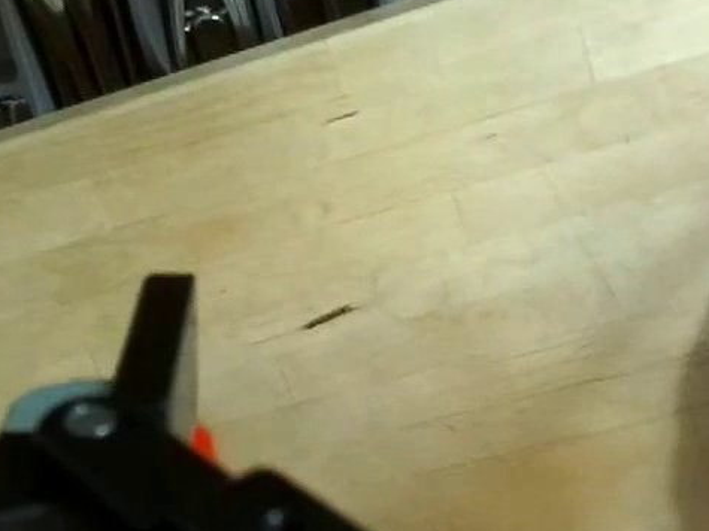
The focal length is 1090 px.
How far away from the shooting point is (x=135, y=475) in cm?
10.6

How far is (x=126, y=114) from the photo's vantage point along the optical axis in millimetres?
395

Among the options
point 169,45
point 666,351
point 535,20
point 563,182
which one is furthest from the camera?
point 169,45

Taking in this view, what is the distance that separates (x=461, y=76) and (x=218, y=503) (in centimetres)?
31.1

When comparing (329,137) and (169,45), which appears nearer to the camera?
(329,137)

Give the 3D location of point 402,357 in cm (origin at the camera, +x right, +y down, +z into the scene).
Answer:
(1.8, 3.6, 43.7)

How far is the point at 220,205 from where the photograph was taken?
410 millimetres

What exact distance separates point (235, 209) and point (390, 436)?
116 millimetres

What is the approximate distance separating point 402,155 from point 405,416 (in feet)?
0.36

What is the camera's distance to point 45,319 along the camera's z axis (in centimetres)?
43.1

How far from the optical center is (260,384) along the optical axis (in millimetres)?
442

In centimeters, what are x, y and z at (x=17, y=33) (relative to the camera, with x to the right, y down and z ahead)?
(-16.9, -11.6, 53.1)

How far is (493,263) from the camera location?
16.53 inches

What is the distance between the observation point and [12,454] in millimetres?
116

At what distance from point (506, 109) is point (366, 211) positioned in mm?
64

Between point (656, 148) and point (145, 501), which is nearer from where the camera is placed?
point (145, 501)

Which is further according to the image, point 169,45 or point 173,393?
point 169,45

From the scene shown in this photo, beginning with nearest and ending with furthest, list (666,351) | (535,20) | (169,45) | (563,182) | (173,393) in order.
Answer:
(173,393), (535,20), (563,182), (666,351), (169,45)

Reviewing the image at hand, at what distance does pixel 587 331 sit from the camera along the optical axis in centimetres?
43.2

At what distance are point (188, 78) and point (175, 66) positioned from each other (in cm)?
16.8

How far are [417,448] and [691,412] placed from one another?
0.11m

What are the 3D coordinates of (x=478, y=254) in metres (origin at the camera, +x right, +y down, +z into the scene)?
(0.046, -0.005, 0.418)

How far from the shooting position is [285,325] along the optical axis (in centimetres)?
43.1
